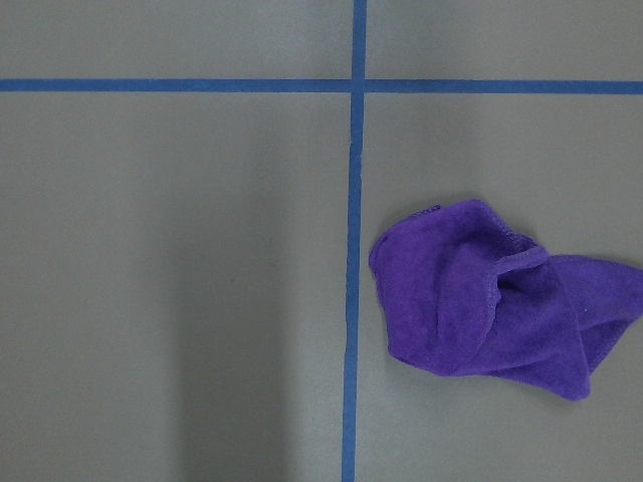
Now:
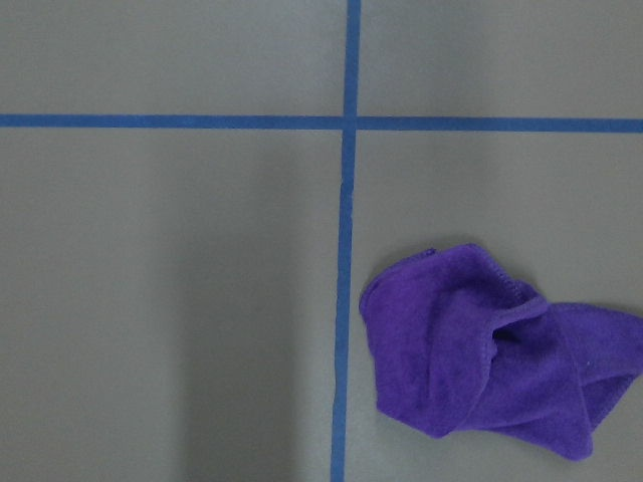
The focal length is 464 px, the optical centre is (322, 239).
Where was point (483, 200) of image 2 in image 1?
[486, 158]
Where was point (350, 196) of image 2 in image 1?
[359, 155]
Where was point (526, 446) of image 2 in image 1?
[528, 390]
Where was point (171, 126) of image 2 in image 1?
[186, 89]
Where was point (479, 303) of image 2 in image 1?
[483, 254]
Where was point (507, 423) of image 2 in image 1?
[511, 365]
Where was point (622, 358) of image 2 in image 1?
[617, 304]
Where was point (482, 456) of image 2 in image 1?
[487, 400]
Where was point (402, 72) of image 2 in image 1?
[408, 37]
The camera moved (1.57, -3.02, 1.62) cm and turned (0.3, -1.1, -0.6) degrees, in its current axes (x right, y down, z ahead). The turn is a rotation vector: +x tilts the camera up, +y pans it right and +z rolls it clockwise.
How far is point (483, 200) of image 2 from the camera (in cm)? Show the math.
In image 1: (486, 158)
Lens distortion: small
With the camera's turn undone = (486, 158) rotated by (-0.3, 1.1, 0.6) degrees = (497, 162)
Disparity in y = 162 - 200 = -38 px
Pixels from centre = 162 - 239 = -77 px
Depth = (focal length * move down - pixels from centre * move ahead) / disparity = (464 * (-3.02) - (-77) * 1.62) / (-38) = (-1401.28 - (-124.74)) / (-38) = -1276.54 / (-38) = 33.6 cm
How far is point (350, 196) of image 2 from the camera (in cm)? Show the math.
In image 1: (359, 155)
Lens distortion: small
With the camera's turn undone = (359, 155) rotated by (-0.3, 1.1, 0.6) degrees = (369, 158)
Disparity in y = 158 - 196 = -38 px
Pixels from centre = 158 - 239 = -81 px
Depth = (focal length * move down - pixels from centre * move ahead) / disparity = (464 * (-3.02) - (-81) * 1.62) / (-38) = (-1401.28 - (-131.22)) / (-38) = -1270.06 / (-38) = 33.4 cm
